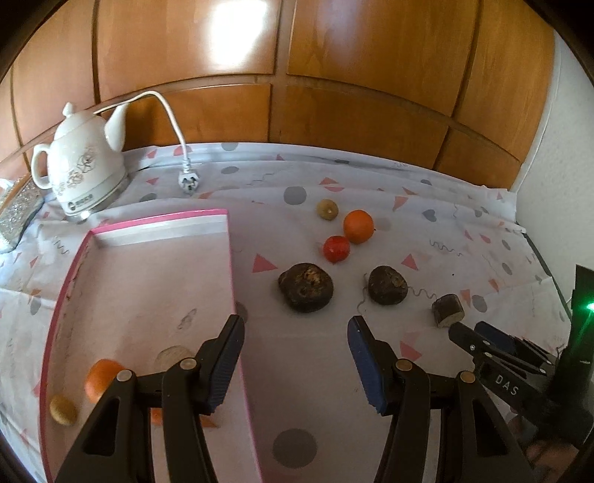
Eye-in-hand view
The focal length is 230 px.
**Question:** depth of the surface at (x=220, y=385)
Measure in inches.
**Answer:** 2.9 inches

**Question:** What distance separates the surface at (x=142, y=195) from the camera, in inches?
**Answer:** 11.4 inches

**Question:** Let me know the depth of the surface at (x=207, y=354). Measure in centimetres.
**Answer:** 8.0 centimetres

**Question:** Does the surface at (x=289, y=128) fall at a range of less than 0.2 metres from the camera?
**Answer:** No

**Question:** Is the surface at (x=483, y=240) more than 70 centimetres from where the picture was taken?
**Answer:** No

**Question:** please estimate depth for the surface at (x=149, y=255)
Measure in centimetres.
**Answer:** 21.2 centimetres

